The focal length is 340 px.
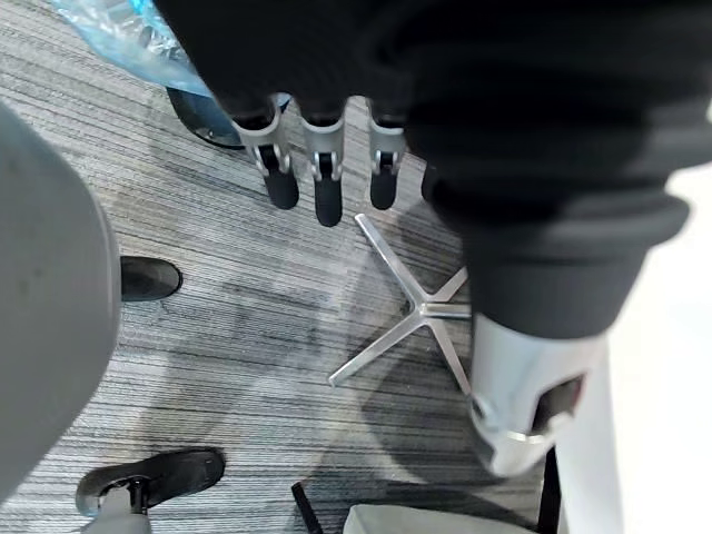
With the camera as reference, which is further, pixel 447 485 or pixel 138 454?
pixel 447 485

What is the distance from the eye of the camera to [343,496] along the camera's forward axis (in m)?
0.617

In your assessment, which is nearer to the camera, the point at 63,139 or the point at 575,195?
the point at 575,195

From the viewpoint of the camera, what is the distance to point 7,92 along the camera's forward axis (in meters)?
0.450

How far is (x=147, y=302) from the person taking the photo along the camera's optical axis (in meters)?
0.507

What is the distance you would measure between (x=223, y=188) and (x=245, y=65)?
544 millimetres

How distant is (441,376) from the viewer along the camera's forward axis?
72.8 cm

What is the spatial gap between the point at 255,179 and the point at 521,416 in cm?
59.0

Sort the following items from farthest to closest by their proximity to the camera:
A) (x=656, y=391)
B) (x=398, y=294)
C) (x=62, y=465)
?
(x=398, y=294)
(x=62, y=465)
(x=656, y=391)

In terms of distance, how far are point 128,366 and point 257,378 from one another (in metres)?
0.186

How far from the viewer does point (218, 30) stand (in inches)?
2.37

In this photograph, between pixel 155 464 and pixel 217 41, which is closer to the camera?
pixel 217 41

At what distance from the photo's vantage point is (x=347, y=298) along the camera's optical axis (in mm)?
643

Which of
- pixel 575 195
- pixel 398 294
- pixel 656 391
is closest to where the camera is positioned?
pixel 575 195

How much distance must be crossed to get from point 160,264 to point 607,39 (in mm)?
573

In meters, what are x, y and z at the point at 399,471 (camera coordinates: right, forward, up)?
(0.070, 0.669, -0.392)

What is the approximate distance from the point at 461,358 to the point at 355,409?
0.257 metres

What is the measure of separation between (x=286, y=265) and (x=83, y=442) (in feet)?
1.251

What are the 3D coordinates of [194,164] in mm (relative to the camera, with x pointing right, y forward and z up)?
(-275, 542, 178)

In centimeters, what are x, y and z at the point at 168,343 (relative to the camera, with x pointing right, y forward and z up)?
(-30.2, 51.6, -10.5)

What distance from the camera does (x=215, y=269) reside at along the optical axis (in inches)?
21.57

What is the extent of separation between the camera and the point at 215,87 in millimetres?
78

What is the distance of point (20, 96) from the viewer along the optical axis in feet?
1.498
